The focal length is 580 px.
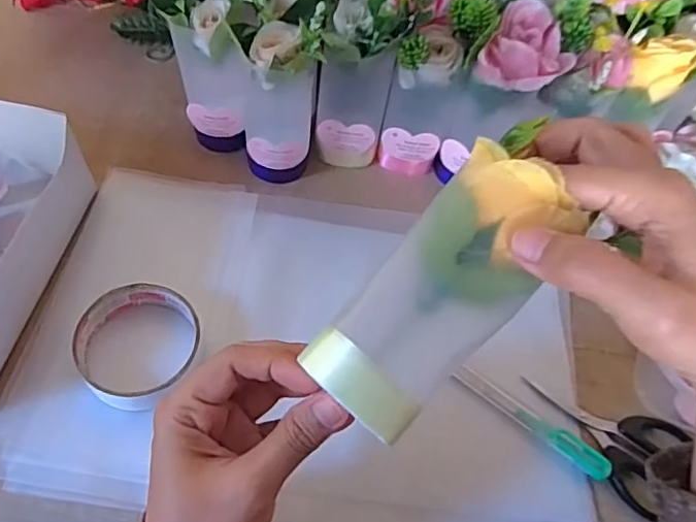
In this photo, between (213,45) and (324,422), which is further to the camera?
(213,45)

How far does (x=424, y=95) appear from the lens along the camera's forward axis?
18.11 inches

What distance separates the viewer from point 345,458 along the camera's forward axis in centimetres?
35.8

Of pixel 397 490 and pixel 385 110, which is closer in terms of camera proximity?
pixel 397 490

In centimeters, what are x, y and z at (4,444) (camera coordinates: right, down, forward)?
(-21.1, 11.3, 33.7)

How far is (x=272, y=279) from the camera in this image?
0.432 metres

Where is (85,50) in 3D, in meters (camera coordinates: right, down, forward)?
(-0.261, -0.209, 0.555)

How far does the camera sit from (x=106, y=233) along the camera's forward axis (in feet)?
1.390

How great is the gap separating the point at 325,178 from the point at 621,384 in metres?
0.269

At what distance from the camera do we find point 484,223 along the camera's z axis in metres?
0.239

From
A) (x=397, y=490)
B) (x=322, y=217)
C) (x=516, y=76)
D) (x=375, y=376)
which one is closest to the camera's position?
(x=375, y=376)

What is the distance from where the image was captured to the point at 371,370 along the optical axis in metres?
0.229

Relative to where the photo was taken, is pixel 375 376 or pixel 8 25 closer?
pixel 375 376

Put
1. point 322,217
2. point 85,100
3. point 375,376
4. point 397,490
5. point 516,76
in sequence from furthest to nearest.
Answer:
point 85,100
point 322,217
point 516,76
point 397,490
point 375,376

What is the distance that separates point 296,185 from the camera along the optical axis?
0.487 metres

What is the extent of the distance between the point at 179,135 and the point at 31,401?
256 mm

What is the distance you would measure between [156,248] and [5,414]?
151 mm

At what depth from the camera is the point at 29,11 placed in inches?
22.55

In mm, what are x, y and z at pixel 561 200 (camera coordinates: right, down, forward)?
(84, -24, 241)

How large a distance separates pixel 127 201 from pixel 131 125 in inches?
3.90

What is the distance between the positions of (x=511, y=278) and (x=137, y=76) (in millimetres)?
444

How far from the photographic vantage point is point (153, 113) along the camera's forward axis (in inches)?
20.33

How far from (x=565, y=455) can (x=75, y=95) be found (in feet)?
1.623
